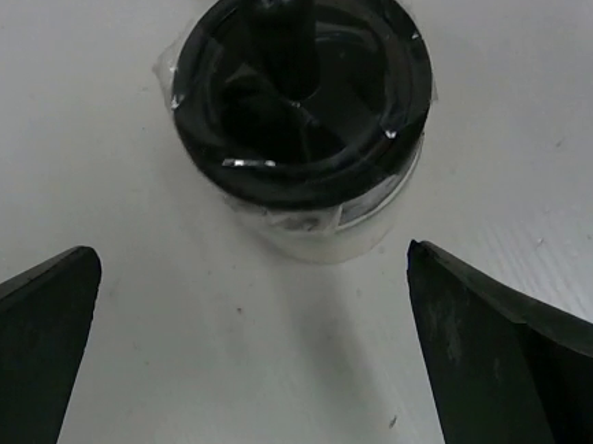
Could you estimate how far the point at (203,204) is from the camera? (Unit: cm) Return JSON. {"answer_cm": 23.2}
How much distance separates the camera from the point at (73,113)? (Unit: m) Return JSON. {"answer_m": 0.247}
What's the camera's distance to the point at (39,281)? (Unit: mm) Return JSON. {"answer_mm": 112}
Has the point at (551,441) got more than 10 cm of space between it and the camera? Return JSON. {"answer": false}
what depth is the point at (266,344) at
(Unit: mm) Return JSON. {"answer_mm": 218}
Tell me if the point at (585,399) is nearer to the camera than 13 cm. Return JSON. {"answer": true}
